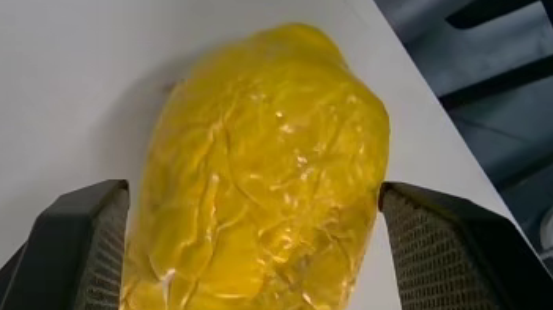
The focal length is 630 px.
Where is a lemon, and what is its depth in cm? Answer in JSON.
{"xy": [251, 217], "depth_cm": 10.0}
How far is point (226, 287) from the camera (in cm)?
10.0
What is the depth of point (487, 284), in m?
0.069
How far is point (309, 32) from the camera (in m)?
0.114
